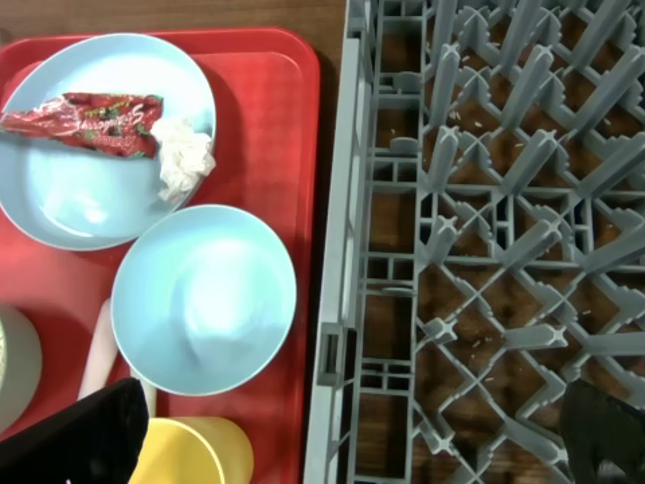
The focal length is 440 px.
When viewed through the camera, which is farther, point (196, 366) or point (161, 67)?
point (161, 67)

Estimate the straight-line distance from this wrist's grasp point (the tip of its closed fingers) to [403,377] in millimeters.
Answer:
196

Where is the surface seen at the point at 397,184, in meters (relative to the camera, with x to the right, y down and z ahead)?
(0.054, -0.041, 0.310)

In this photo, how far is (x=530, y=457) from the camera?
0.263m

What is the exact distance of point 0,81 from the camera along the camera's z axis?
1.302ft

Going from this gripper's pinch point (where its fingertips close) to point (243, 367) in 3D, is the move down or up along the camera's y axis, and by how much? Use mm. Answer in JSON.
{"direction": "down", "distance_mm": 45}

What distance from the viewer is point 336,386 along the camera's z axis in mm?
210

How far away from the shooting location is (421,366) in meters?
0.286

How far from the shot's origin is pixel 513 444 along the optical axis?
10.49 inches

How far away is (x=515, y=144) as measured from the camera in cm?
31.2

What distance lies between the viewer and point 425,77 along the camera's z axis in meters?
0.330

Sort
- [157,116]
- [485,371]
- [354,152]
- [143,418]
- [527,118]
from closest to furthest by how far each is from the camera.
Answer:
[143,418], [354,152], [485,371], [527,118], [157,116]

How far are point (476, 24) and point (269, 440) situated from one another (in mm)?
331

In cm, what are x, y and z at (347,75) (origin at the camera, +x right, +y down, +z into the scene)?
(1.4, -9.2, 24.1)

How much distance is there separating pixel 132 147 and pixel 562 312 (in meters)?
0.335

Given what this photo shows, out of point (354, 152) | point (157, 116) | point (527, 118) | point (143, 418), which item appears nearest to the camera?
point (143, 418)

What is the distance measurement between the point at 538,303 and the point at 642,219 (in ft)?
0.278

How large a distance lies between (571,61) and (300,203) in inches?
9.10

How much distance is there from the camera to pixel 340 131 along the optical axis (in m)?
0.232

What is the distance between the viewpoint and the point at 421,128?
1.039 ft

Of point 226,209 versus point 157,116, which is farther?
point 157,116

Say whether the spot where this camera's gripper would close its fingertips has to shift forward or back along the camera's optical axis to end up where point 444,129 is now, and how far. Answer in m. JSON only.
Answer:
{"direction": "forward", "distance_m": 0.138}

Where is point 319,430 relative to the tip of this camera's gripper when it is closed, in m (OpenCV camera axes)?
(-0.008, 0.051, 0.102)

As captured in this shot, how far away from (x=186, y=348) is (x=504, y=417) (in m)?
0.214

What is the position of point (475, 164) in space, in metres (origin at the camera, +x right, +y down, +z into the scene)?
(0.110, -0.056, 0.306)

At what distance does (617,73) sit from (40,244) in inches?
16.66
